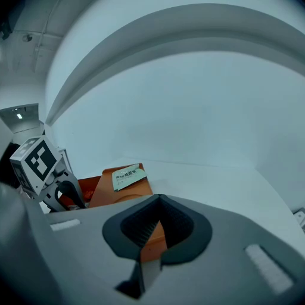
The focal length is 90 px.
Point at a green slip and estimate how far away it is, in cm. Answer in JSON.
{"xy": [127, 177], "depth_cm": 22.0}
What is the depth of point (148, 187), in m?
0.19
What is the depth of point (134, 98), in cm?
45.9
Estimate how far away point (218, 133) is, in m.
0.36
